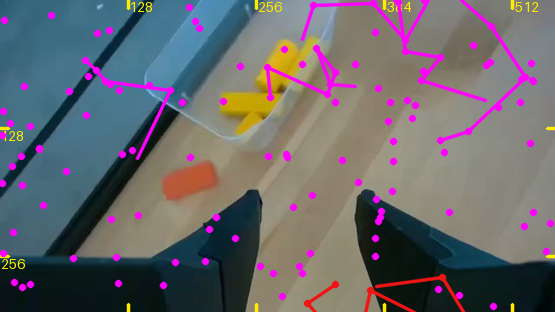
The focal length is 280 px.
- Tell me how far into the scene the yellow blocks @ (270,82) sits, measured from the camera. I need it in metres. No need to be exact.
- about 0.33 m
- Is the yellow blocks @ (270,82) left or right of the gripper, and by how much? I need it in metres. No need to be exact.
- left: 0.02 m
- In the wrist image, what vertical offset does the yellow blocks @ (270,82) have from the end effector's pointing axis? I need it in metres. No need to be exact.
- up: 0.03 m
